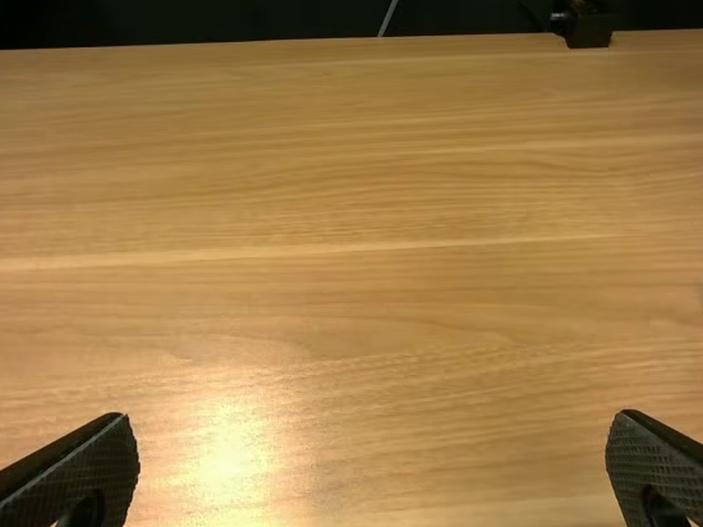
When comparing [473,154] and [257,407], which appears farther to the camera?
[473,154]

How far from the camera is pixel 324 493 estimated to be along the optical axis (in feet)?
0.662

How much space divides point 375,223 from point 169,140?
198 mm

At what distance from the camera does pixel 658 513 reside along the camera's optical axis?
0.067m

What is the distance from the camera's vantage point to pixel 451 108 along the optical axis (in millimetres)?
439

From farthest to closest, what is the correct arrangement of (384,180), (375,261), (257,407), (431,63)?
1. (431,63)
2. (384,180)
3. (375,261)
4. (257,407)

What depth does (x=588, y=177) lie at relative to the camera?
1.175 feet

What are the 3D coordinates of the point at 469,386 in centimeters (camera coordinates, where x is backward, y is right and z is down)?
(-23.5, 5.6, 5.9)

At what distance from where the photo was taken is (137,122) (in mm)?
434

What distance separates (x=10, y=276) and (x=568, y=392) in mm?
317

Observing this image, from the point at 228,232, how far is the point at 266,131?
130 mm

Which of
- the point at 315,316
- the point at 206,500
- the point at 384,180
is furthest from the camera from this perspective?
the point at 384,180

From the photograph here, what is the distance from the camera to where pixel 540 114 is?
427 mm

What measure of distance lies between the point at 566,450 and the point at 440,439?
54mm

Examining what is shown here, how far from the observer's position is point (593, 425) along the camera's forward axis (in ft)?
0.716

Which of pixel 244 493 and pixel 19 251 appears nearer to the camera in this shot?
pixel 244 493

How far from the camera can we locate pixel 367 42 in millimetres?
552

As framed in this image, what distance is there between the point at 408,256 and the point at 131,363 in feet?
0.533

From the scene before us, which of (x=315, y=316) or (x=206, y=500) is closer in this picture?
(x=206, y=500)

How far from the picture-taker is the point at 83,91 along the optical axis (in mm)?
480

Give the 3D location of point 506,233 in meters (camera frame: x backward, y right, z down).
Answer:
(-0.316, 0.099, -0.019)

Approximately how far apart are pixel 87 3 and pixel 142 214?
388 millimetres

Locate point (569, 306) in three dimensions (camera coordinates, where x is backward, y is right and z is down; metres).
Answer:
(-0.270, 0.120, 0.023)
